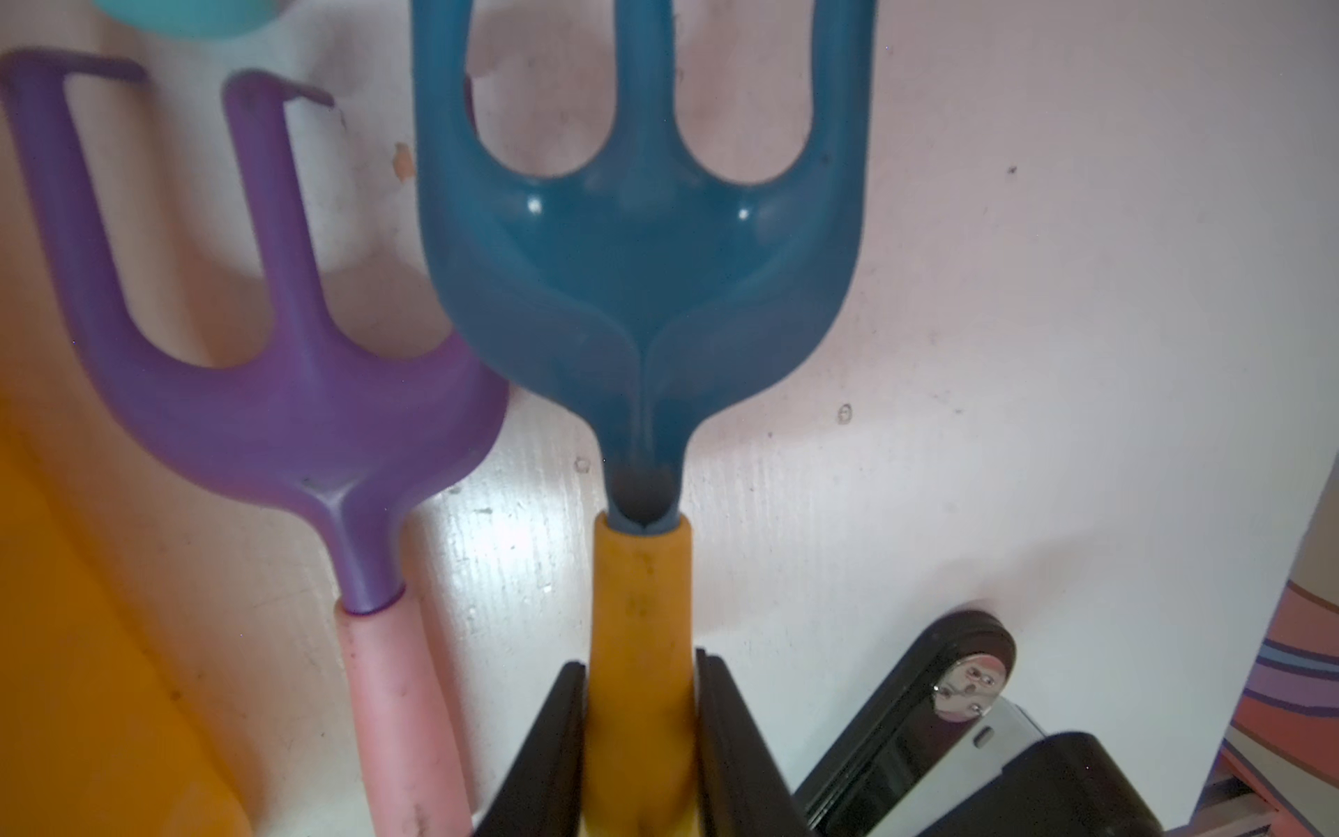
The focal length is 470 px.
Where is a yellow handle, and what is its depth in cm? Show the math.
Location: (639, 774)
Edges: (588, 675), (693, 675)
Size in pixels = 693 − 588 = 105 px
Physical size ≈ 1.8 cm
Distance from the camera = focal length × physical size / size in pixels = 470 × 1.8 / 105 = 8.1 cm
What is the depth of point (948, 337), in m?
0.138
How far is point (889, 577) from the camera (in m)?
0.160
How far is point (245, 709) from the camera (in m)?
0.128
